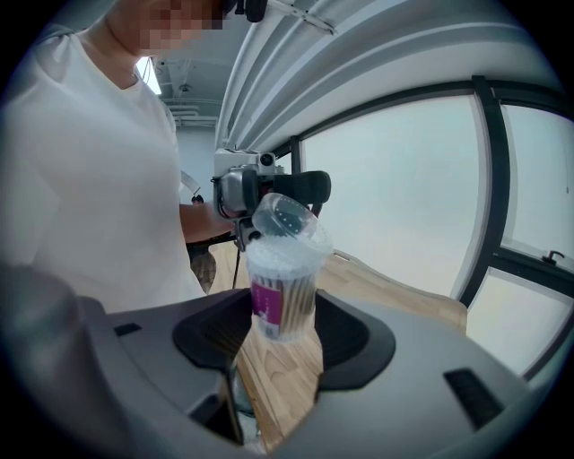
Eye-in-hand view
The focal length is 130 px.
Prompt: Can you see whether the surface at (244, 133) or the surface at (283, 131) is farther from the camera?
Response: The surface at (244, 133).

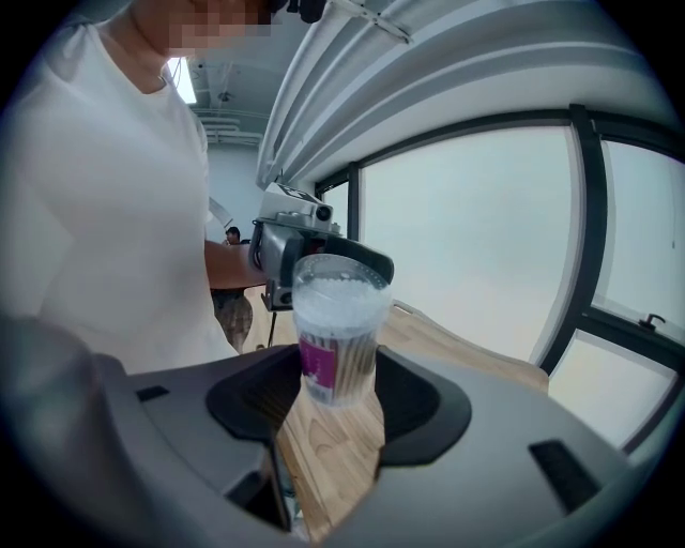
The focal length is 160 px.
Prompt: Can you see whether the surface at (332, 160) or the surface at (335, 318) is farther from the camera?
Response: The surface at (332, 160).

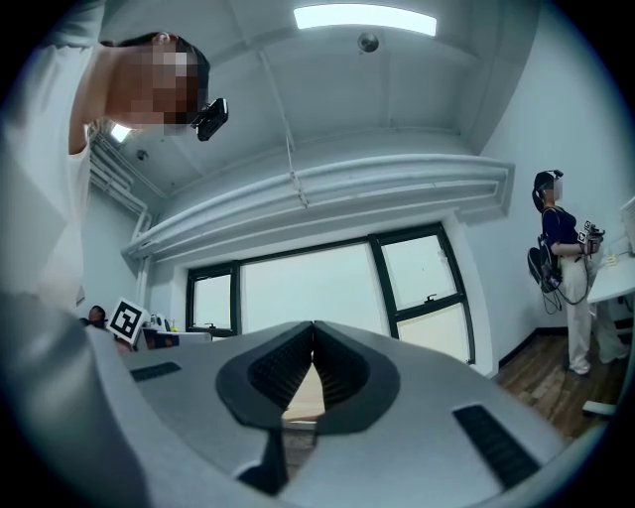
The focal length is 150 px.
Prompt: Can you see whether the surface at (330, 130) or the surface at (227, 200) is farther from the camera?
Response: The surface at (330, 130).

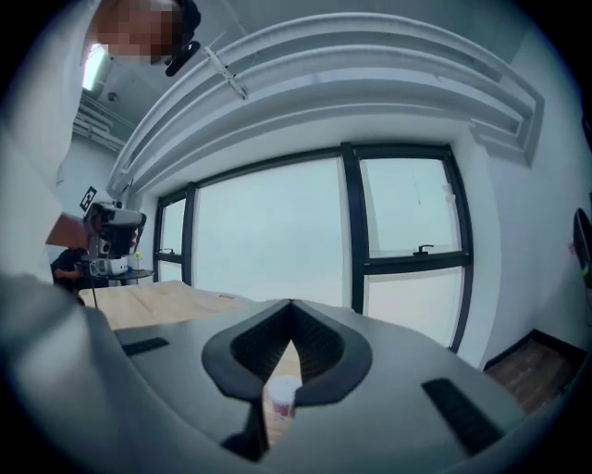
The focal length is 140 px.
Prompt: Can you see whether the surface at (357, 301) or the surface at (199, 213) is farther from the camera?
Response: The surface at (199, 213).

